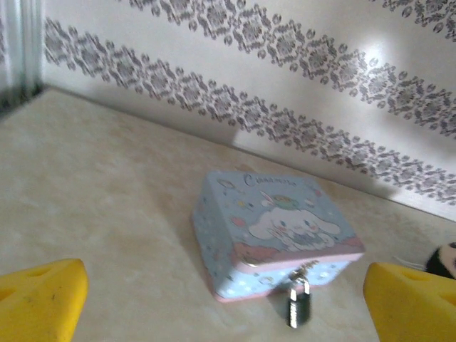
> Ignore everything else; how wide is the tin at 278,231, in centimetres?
13.2 centimetres
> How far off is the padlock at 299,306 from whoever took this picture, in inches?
11.4 inches
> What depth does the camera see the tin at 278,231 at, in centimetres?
29.4 centimetres
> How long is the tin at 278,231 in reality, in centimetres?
18.6 centimetres
